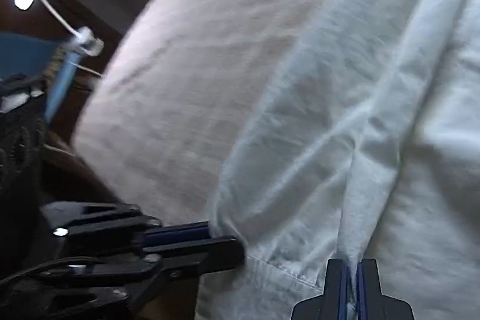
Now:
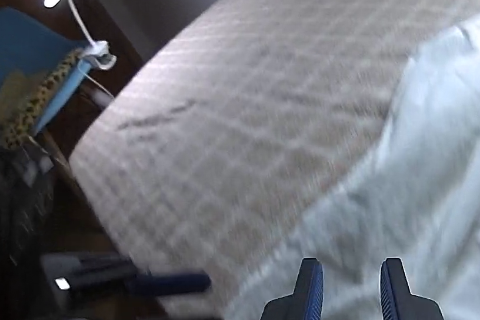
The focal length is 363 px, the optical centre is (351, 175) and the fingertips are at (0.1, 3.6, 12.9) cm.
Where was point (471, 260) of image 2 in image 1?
[457, 81]
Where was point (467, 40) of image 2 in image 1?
out of view
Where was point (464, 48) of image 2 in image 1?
out of view
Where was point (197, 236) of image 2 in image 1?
[182, 150]
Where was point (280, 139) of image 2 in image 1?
[251, 36]
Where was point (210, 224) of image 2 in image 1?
[193, 135]
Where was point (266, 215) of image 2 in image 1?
[241, 105]
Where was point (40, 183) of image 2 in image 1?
[24, 116]
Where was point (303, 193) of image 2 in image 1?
[275, 71]
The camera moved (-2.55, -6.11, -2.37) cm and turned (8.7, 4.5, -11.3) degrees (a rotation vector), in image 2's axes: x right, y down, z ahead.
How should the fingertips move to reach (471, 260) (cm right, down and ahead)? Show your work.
Same point in image 1: (457, 81)
Lens distortion: too large to triangulate
Depth: about 20.4 cm
Right of the camera: about 7.1 cm
Down from the camera: about 5.1 cm
Offset = (right, down, depth) - fingertips = (7.1, 5.1, 20.4) - (0.1, 3.6, 12.9) = (7.0, 1.5, 7.5) cm
Between the fingers? no
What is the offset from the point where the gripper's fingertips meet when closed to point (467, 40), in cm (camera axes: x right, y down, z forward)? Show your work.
Same point in image 1: out of view, so can't triangulate
Depth: about 30.5 cm
Right of the camera: about 10.6 cm
Down from the camera: about -12.3 cm
Offset = (right, down, depth) - fingertips = (10.6, -12.3, 30.5) - (0.1, 3.6, 12.9) = (10.5, -15.9, 17.6) cm
Between the fingers? no
